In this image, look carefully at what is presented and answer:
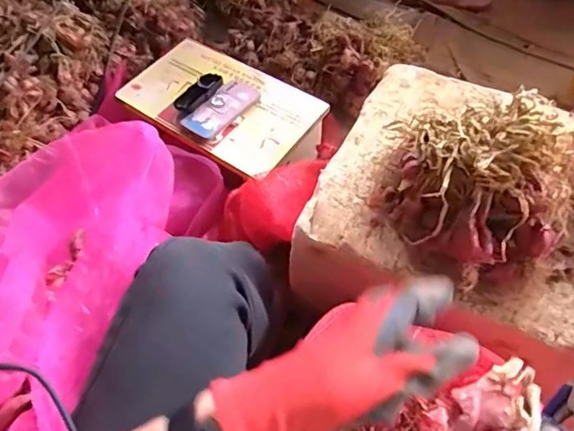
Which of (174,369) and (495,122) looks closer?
(174,369)

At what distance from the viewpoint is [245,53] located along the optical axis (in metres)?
1.20

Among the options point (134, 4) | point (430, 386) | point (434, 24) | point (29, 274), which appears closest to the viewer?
point (430, 386)

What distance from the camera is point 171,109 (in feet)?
3.13

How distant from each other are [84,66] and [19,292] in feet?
2.38

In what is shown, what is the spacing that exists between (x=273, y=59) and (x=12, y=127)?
0.60 m

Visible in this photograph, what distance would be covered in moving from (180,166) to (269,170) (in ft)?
0.55

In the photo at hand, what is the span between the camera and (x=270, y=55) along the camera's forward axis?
1.17m

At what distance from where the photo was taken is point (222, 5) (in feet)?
4.33

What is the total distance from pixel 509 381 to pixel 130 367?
11.65 inches

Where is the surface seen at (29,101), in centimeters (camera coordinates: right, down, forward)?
(-51.9, -23.0, 93.2)

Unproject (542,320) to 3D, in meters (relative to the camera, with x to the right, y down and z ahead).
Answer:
(0.300, 0.122, 0.592)

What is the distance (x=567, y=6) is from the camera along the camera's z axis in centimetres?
159.9

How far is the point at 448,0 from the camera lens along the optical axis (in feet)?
5.09

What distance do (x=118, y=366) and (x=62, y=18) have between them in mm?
852

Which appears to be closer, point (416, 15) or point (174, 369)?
point (174, 369)

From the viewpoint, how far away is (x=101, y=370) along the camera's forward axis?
41.0 centimetres

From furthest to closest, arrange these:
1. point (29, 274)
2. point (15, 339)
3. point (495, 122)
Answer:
point (495, 122) > point (29, 274) > point (15, 339)

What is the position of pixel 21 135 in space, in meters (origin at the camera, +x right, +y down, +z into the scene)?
(-0.534, -0.161, 0.932)

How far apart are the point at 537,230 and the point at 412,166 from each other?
0.16 m

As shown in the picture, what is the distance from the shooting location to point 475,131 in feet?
1.82

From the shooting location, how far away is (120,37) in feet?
3.66

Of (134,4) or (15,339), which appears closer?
(15,339)
